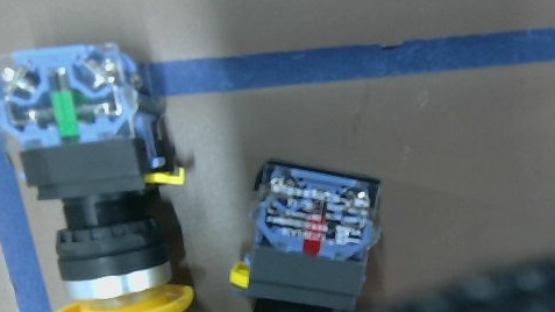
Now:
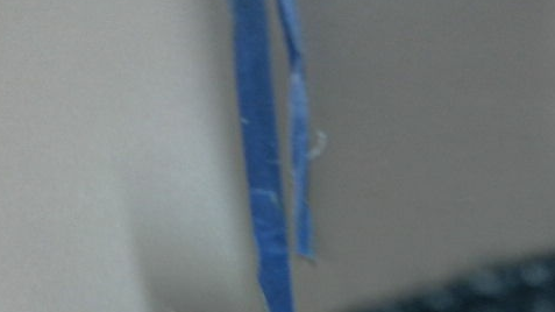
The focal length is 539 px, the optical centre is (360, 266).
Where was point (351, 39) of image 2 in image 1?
out of view
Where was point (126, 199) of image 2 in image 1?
out of view
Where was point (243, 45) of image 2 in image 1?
out of view
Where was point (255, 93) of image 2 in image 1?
out of view
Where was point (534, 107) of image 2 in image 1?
out of view
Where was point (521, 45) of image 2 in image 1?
out of view
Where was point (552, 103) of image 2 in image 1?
out of view
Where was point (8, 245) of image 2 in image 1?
out of view
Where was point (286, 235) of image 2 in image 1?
out of view
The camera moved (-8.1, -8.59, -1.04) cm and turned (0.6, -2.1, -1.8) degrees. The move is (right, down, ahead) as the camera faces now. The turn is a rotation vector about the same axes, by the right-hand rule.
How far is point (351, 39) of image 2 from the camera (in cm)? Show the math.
In image 1: out of view, so can't triangulate
Estimated depth ≈ 15.0 cm
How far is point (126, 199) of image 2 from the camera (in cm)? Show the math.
In image 1: out of view, so can't triangulate
Estimated depth ≈ 15.8 cm
